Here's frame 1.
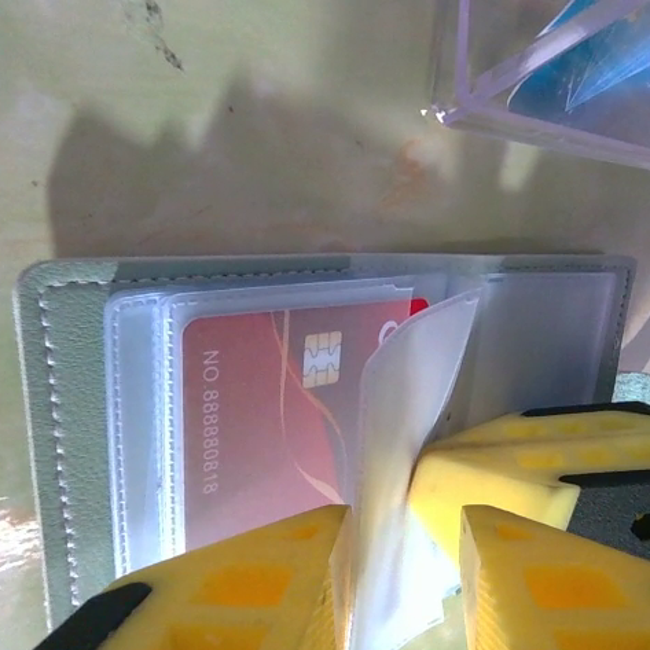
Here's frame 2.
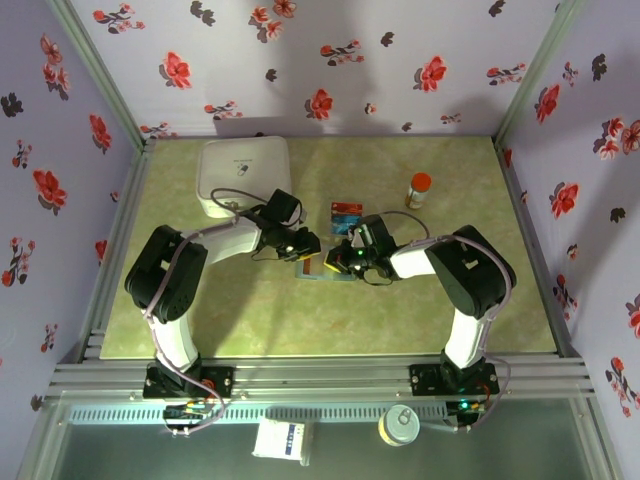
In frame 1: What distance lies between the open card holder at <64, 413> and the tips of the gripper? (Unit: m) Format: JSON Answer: {"value_m": 0.057}
